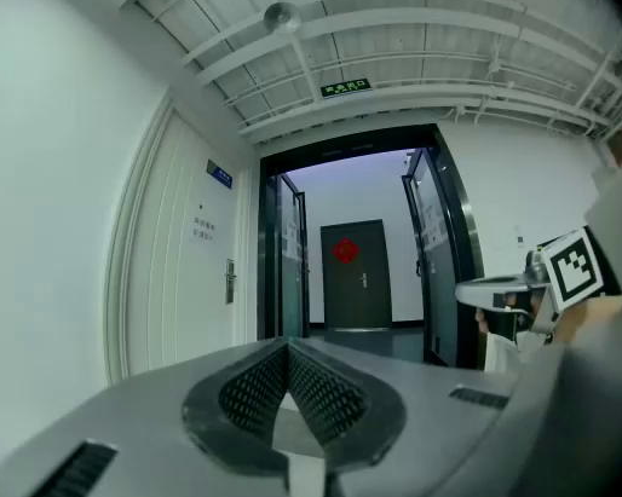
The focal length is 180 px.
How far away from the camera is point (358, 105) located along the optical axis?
136.3cm

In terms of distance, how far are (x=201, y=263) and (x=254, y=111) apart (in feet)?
5.037

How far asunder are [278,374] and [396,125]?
2.108m

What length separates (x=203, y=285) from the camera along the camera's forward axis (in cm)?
97.2

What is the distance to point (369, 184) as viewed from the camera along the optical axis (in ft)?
14.088

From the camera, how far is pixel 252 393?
0.069m

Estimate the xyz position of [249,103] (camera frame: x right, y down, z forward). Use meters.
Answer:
(-0.535, -1.379, 1.378)

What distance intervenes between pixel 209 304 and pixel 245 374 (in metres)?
1.140

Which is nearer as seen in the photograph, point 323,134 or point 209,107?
point 209,107

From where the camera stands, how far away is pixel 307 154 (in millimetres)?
1815

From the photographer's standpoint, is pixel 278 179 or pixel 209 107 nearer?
pixel 209 107

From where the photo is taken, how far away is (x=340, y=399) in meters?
0.065

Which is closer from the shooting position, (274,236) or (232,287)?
(232,287)

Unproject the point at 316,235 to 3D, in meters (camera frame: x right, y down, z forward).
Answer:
(0.129, -0.308, 4.235)

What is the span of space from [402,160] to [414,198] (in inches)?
115.92

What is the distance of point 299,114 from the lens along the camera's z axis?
135.8 cm

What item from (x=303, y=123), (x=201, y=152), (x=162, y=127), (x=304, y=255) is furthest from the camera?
(x=304, y=255)

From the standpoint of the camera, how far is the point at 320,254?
4.132 m

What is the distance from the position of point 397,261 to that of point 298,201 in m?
2.597

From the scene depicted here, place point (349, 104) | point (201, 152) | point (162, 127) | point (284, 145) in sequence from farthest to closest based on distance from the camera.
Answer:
point (284, 145)
point (349, 104)
point (201, 152)
point (162, 127)

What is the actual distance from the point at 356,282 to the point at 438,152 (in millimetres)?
2889

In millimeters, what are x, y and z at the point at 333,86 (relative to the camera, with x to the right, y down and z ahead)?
(186, -1091, 998)

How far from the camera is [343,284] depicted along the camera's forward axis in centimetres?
390.1
